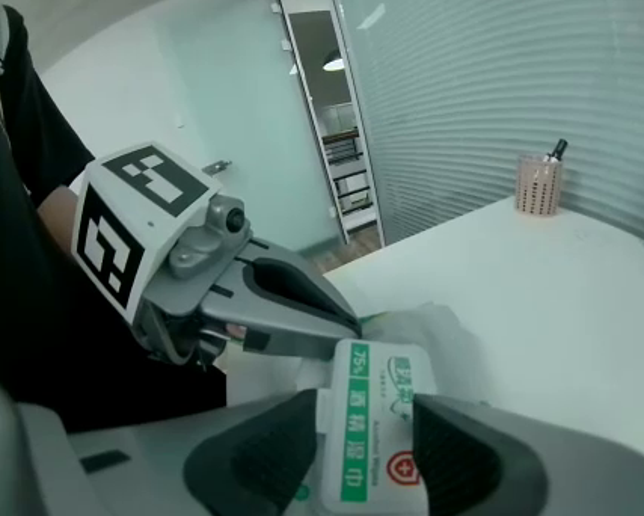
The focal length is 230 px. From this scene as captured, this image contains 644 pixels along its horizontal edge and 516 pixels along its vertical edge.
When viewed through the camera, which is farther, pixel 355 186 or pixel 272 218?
pixel 355 186

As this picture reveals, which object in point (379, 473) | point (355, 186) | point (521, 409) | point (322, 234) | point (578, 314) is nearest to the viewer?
point (379, 473)

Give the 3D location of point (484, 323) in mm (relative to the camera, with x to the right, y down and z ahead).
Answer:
(145, 57, 164)

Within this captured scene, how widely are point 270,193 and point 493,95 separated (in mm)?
1637

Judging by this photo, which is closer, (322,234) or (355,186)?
(322,234)

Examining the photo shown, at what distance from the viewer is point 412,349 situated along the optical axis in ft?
0.418

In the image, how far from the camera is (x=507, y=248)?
243 millimetres

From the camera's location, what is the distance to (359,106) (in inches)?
35.62

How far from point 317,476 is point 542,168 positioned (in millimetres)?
471

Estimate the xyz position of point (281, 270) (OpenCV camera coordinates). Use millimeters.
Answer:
(-30, 9, 170)

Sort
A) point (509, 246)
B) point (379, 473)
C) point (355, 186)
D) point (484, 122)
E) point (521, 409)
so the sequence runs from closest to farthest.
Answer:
point (379, 473)
point (521, 409)
point (509, 246)
point (484, 122)
point (355, 186)

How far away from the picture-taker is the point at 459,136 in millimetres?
499

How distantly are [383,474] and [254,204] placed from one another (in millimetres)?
1880

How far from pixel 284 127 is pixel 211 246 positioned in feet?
6.022

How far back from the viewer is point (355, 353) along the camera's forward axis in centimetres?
13.1

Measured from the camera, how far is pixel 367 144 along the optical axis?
3.198 ft

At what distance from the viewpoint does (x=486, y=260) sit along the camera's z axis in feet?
0.778

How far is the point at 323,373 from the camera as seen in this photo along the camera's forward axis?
0.139 metres

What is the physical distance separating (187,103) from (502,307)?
2039mm

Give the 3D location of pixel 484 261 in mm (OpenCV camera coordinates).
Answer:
(200, 0, 235)

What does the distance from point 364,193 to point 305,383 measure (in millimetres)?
2586

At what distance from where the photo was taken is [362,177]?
100.25 inches
